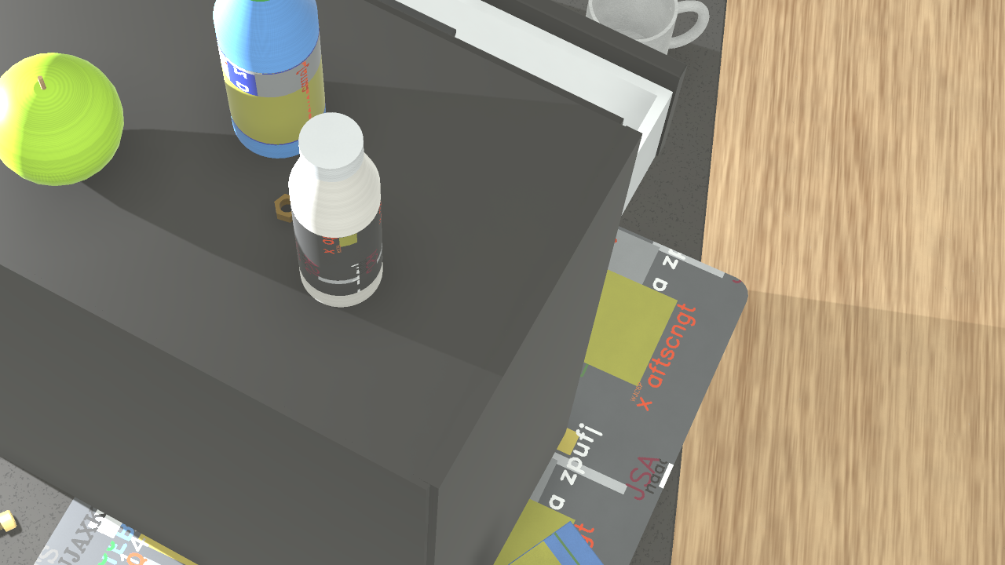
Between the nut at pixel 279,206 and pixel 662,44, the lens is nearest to the nut at pixel 279,206.
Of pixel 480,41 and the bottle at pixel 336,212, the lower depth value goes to the bottle at pixel 336,212.
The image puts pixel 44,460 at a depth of 131.2 cm.
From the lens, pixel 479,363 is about 90.0 cm away.
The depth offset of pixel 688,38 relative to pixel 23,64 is 66.5 cm.
